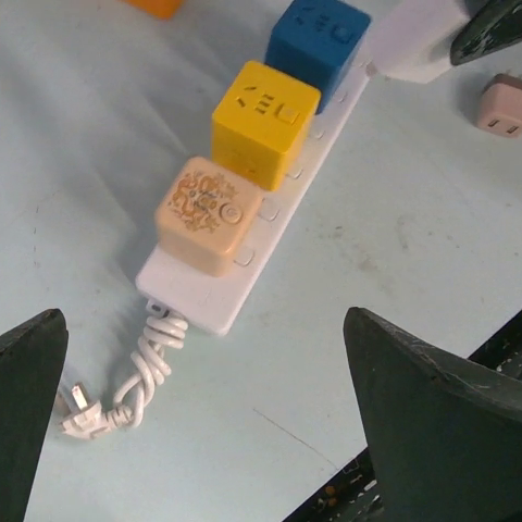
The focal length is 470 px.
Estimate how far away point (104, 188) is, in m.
0.40
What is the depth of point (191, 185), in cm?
30.3
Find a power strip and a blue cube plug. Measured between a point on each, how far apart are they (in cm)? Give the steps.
Power strip: pixel (201, 296), depth: about 34.2 cm
Blue cube plug: pixel (317, 35), depth: about 34.1 cm
Difference across the image: about 20.9 cm
Depth difference = 34.2 - 34.1 = 0.1 cm
Straight-line distance = sqrt(difference across the image^2 + depth difference^2) = sqrt(20.9^2 + 0.1^2) = 20.9 cm
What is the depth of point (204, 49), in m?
0.44
